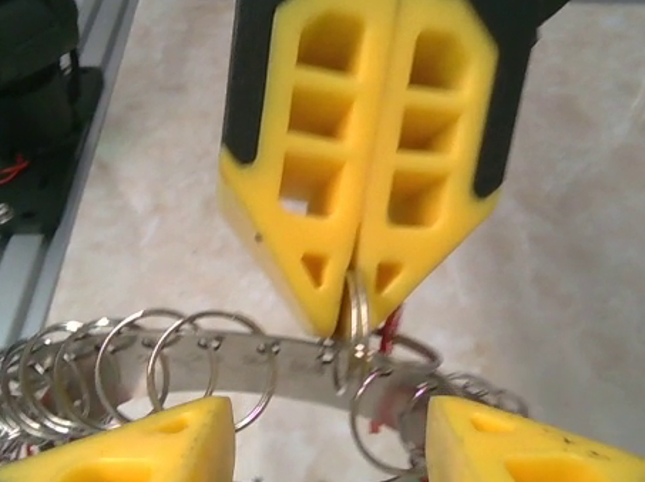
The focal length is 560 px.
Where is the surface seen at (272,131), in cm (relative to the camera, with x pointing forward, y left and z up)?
(9.2, 0.8, 1.8)

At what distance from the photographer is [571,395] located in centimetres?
34.4

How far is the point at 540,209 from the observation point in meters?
0.443

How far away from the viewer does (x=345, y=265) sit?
0.326 feet

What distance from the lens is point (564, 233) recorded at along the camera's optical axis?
0.428 m

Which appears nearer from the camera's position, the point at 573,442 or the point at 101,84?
the point at 573,442

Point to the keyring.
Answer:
[194, 357]

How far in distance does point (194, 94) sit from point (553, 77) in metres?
0.362

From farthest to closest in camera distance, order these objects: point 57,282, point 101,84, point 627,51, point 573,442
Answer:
point 627,51
point 101,84
point 57,282
point 573,442

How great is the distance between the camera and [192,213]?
1.382ft

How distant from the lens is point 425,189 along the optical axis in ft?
0.342

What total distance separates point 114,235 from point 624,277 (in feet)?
1.214

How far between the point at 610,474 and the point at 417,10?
0.072 m

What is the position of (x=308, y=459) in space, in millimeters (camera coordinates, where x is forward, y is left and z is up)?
(312, 8, -120)

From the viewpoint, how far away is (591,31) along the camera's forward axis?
2.072 feet

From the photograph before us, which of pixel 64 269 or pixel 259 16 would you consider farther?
pixel 64 269

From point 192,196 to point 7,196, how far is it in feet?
0.441

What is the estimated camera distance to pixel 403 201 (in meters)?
0.109
